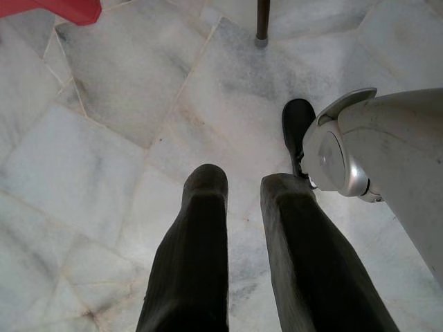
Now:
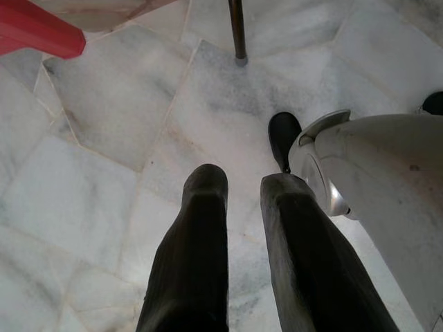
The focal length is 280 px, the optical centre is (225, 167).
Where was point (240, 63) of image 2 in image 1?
[260, 45]
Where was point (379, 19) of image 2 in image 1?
[407, 10]
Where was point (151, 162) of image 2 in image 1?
[160, 140]
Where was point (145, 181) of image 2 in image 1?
[151, 158]
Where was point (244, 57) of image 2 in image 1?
[265, 38]
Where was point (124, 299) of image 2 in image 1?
[121, 276]
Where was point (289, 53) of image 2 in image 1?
[311, 38]
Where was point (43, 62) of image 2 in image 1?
[56, 27]
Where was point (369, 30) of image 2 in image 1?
[396, 20]
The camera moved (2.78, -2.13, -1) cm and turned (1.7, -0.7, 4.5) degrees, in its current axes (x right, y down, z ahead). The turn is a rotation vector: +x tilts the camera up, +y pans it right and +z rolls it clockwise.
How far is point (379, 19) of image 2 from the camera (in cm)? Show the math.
Match in image 1: (407, 10)
Lens distortion: small
Corrected for the turn = (407, 10) rotated by (-1.7, 0.7, -4.5) degrees = (396, 6)
Shift in x = 396 - 379 = 17 px
Pixels from centre = 396 - 225 = 171 px
Depth = (focal length * move right - pixels from centre * move ahead) / shift = (280 * 2.78 - 171 * (-1)) / 17 = (778.4 - (-171)) / 17 = 949.4 / 17 = 55.8 cm
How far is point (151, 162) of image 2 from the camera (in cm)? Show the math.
Match in image 1: (160, 140)
Lens distortion: small
Corrected for the turn = (160, 140) rotated by (-1.7, 0.7, -4.5) degrees = (162, 153)
Shift in x = 162 - 151 = 11 px
Pixels from centre = 162 - 225 = -63 px
Depth = (focal length * move right - pixels from centre * move ahead) / shift = (280 * 2.78 - (-63) * (-1)) / 11 = (778.4 - 63) / 11 = 715.4 / 11 = 65.0 cm
